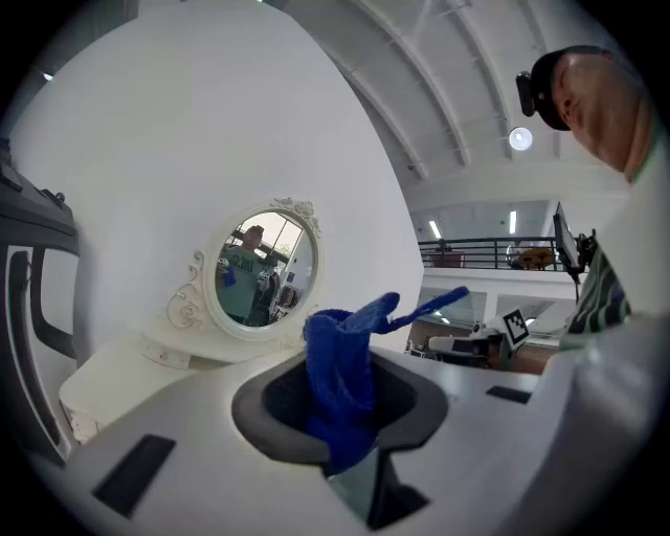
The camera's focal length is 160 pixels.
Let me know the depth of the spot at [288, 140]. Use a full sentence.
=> From where the picture was taken, the spot at [288, 140] is about 680 millimetres away.
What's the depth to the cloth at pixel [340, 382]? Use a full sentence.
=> Seen from the camera, the cloth at pixel [340, 382] lies at a depth of 79 millimetres.
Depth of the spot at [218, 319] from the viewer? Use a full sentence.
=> The spot at [218, 319] appears at a camera distance of 537 millimetres.
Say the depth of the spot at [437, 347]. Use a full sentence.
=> The camera depth at the spot at [437, 347] is 211 millimetres.
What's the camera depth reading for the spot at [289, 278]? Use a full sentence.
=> From the viewpoint of this photo, the spot at [289, 278] is 765 millimetres away.
